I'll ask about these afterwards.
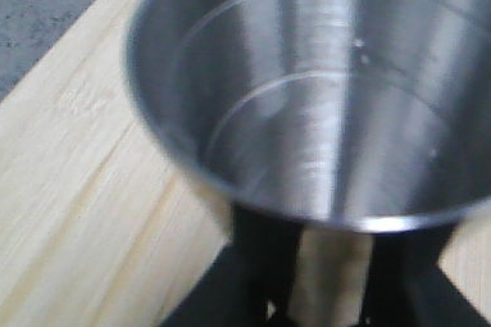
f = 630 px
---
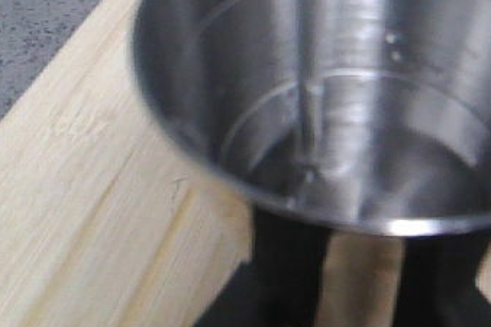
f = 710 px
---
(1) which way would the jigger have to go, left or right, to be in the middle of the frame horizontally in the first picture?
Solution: left
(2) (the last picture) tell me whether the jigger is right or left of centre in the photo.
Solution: right
